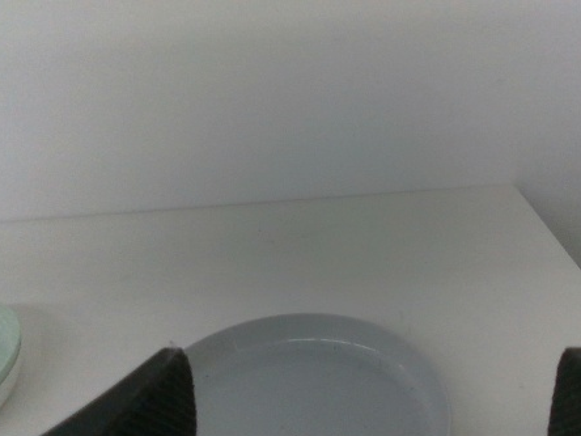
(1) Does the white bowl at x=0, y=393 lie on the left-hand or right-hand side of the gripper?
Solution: Looks like left.
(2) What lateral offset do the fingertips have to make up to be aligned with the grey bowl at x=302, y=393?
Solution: 3 centimeters left to line up with the grey bowl at x=302, y=393.
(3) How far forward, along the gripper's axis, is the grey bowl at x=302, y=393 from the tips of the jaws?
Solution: Roughly 21 centimeters ahead of the tips.
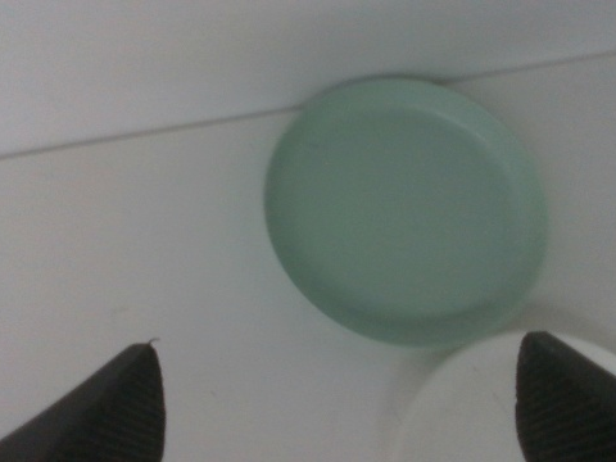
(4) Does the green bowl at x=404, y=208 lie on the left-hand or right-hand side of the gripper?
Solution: Looks like right.
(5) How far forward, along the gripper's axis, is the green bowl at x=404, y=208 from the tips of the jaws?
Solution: Roughly 30 centimeters ahead of the tips.
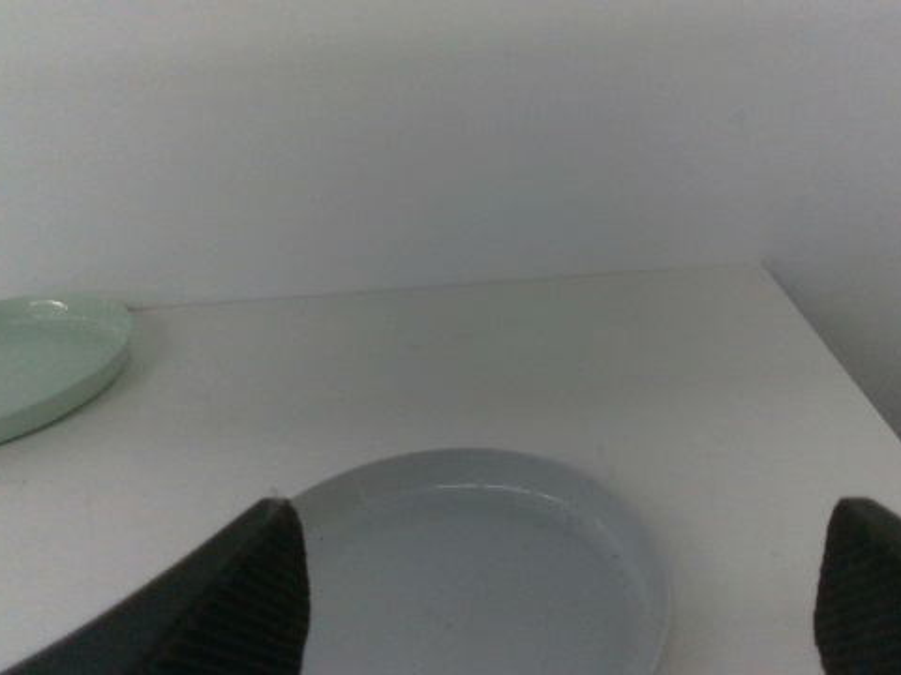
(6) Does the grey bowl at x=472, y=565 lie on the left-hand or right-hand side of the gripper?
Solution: Looks like left.
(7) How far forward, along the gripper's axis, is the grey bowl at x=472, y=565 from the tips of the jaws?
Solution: Roughly 21 centimeters ahead of the tips.
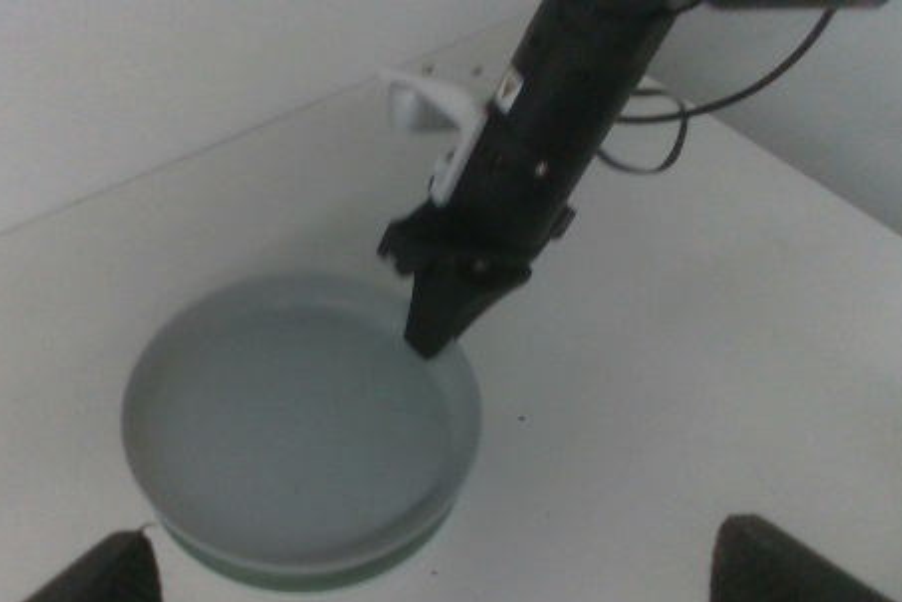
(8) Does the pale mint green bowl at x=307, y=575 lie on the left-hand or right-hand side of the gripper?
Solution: Looks like left.
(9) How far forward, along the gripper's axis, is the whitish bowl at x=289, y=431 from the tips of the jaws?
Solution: Roughly 36 centimeters ahead of the tips.
